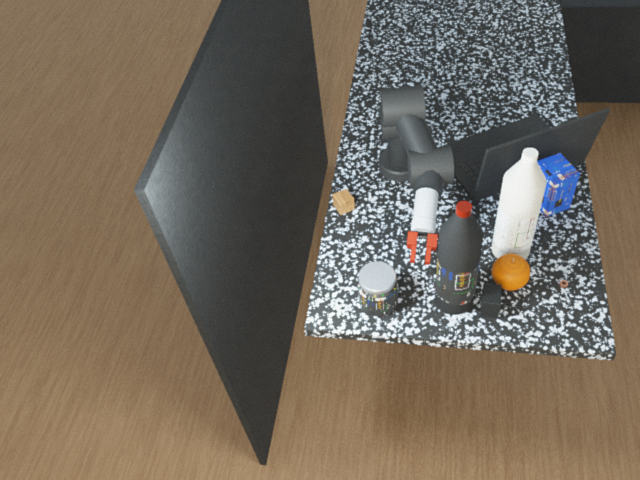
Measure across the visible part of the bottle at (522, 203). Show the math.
Actual size ≈ 8.3 cm
Edge pixels: (500, 200), (540, 207)
Size in pixels = sqrt((540 - 500)^2 + (207 - 200)^2) = 41 px
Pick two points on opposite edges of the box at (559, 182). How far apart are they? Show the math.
Actual size ≈ 13.9 cm
Edge pixels: (557, 154), (561, 210)
Size in pixels = sqrt((561 - 557)^2 + (210 - 154)^2) = 56 px
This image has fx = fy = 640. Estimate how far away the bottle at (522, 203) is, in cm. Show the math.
Distance from the camera = focal length * actual size / size in pixels = 640 * 8.3 / 41 = 129.6 cm
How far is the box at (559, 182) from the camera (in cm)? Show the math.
Distance from the camera = focal length * actual size / size in pixels = 640 * 13.9 / 56 = 158.9 cm
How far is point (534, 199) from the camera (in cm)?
133.6
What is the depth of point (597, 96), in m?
3.127
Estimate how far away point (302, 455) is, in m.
2.160
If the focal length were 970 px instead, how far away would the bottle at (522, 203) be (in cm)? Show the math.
Distance from the camera = focal length * actual size / size in pixels = 970 * 8.3 / 41 = 196.4 cm
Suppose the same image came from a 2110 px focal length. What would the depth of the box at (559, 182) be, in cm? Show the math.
Distance from the camera = focal length * actual size / size in pixels = 2110 * 13.9 / 56 = 523.7 cm
